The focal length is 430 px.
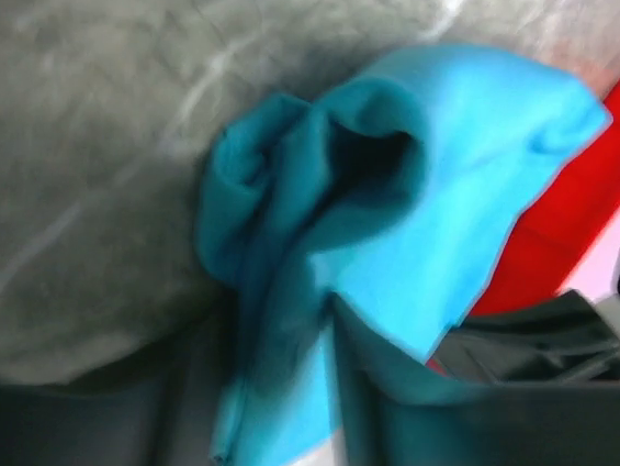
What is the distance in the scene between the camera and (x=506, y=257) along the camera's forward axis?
1.622 ft

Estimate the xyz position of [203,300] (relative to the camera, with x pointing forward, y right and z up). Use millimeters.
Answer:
(139, -35, -22)

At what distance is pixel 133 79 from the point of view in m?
0.084

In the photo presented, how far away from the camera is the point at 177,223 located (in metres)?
0.113

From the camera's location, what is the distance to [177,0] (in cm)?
8.3

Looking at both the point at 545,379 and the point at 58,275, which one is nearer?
the point at 58,275

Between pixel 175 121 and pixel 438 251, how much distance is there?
0.467 ft

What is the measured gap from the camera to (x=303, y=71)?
4.67 inches

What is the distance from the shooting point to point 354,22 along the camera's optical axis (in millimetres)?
123

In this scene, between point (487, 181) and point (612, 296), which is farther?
point (612, 296)

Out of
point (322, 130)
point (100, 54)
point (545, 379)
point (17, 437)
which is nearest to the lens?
point (17, 437)

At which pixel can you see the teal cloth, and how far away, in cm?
[440, 201], 17.6 cm

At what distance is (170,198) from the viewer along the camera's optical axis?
10.7 centimetres

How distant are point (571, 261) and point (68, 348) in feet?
1.598

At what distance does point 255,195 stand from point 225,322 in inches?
1.45

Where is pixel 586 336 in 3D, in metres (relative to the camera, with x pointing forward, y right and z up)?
(0.277, 0.178, -0.067)

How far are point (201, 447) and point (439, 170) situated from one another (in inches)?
4.36

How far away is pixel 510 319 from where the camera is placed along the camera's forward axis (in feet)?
1.002
